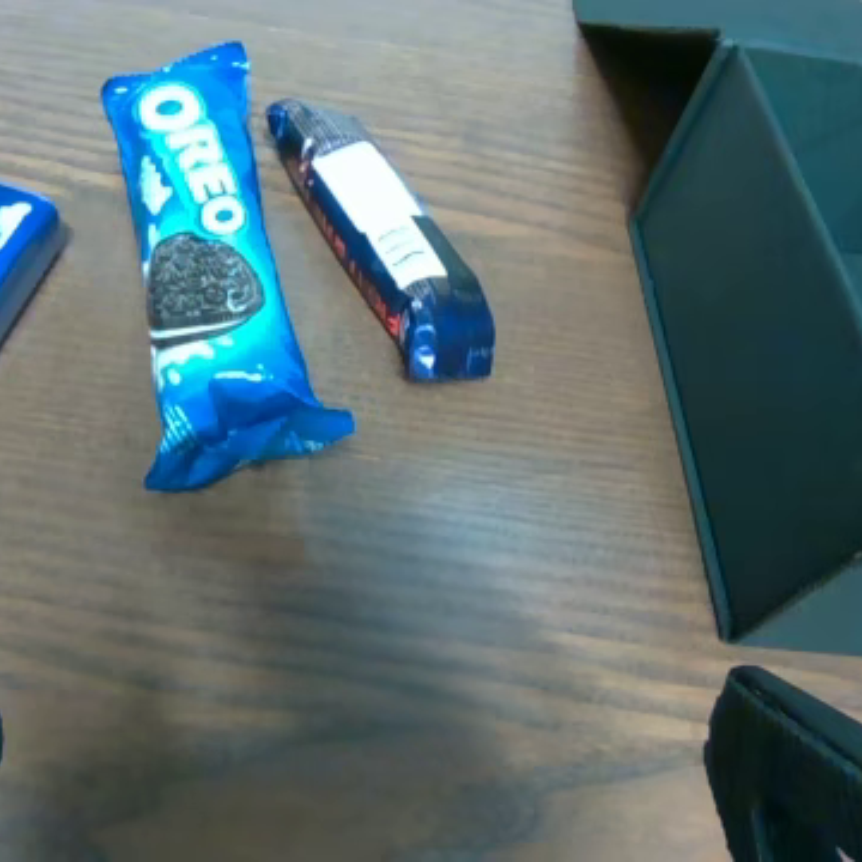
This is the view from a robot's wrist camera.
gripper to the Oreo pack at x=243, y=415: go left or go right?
Left.

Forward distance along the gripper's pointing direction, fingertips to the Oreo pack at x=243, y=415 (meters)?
About 0.114m.

